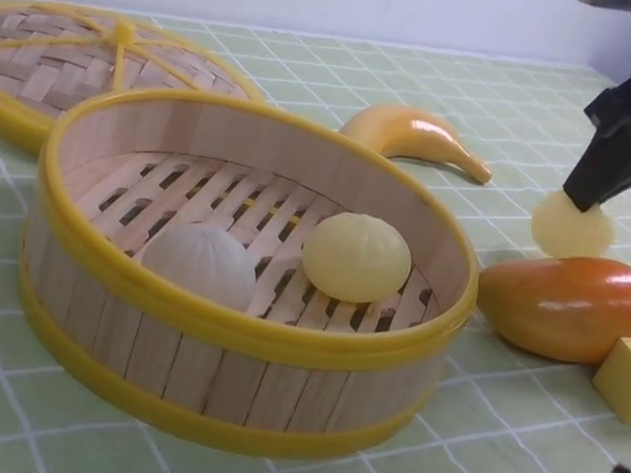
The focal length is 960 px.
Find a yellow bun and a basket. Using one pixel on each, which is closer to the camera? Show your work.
Yellow bun: at (354, 256), depth ~ 45.5 cm
Basket: at (293, 378), depth ~ 38.4 cm
Comparison: 38.4 < 45.5
Answer: basket
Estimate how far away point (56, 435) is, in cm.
37.7
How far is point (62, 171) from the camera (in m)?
0.435
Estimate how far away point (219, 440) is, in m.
0.398
